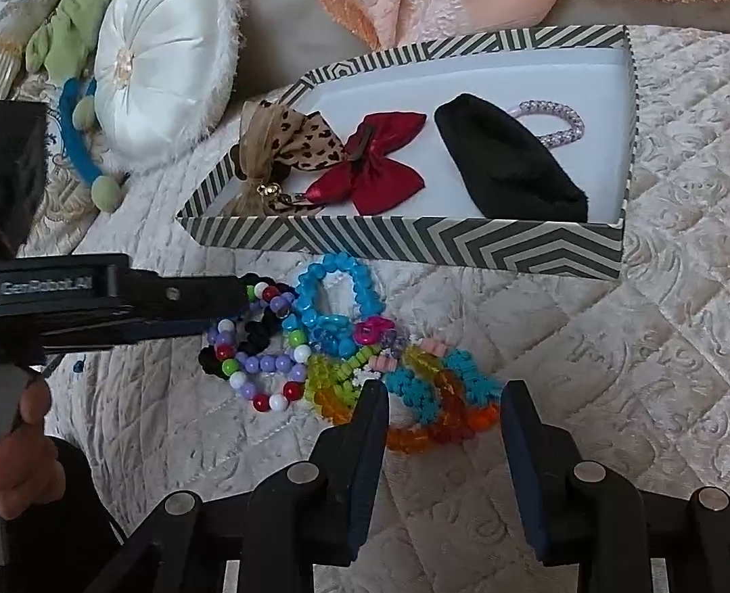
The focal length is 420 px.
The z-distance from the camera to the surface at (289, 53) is 57.7 centimetres.
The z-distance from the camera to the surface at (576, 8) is 30.9 centimetres.
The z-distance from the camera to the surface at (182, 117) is 52.4 centimetres.
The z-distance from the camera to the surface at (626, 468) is 11.5 centimetres.
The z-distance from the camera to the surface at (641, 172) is 18.6 centimetres.
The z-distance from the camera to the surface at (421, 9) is 39.0 centimetres.
